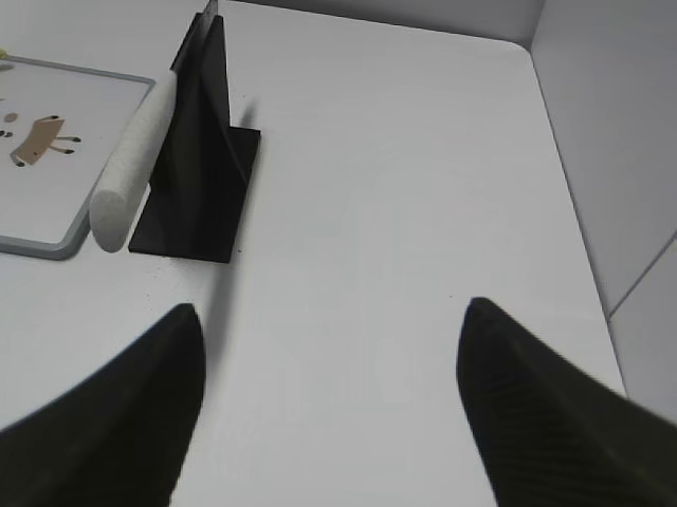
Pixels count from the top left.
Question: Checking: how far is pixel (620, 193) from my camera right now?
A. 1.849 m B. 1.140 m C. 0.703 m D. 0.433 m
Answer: D

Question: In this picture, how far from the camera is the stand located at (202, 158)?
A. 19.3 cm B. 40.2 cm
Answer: B

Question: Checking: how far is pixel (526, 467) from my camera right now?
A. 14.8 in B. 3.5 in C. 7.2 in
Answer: B

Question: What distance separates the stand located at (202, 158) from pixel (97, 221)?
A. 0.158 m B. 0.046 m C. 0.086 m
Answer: A

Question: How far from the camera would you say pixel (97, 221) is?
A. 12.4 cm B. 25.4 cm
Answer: B

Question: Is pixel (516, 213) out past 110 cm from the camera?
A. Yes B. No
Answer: B

